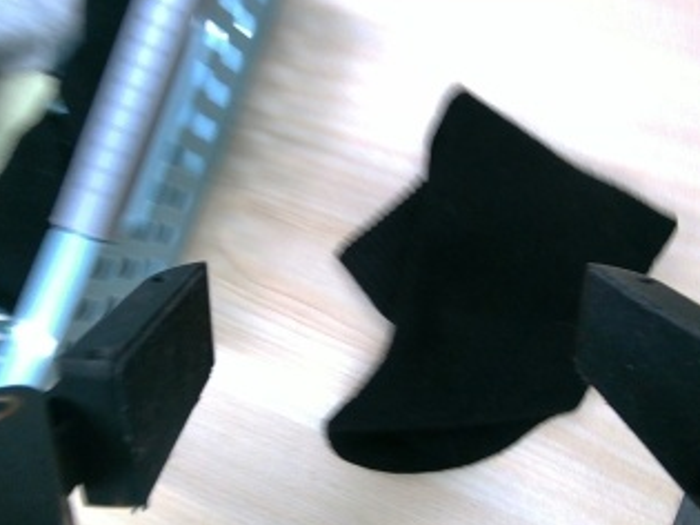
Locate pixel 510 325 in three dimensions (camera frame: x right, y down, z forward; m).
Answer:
(0.063, 0.025, 0.191)

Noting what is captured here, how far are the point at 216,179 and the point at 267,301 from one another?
0.059m

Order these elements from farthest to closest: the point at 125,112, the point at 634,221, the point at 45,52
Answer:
the point at 45,52
the point at 634,221
the point at 125,112

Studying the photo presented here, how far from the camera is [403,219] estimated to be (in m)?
0.199

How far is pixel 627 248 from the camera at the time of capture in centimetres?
18.5

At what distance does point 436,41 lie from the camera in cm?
20.0

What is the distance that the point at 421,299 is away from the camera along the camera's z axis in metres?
0.197

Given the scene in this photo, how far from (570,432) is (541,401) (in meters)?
0.016

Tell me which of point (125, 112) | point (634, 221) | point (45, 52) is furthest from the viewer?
point (45, 52)

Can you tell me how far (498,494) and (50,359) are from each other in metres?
0.165

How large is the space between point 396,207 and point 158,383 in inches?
5.54

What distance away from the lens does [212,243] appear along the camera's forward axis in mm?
213

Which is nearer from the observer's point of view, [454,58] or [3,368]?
[3,368]

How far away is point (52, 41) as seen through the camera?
0.211m

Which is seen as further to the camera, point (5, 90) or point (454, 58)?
point (5, 90)

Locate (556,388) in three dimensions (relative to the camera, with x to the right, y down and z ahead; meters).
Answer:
(0.080, 0.049, 0.187)

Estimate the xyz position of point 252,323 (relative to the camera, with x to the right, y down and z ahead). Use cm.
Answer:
(-4.2, 2.6, 20.9)

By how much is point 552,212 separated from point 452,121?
2.14 inches

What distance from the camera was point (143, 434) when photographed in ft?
0.227

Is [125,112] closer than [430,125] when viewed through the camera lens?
Yes

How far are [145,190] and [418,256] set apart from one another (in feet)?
0.347

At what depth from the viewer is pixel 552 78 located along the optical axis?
0.192m

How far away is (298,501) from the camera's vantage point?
0.202 m
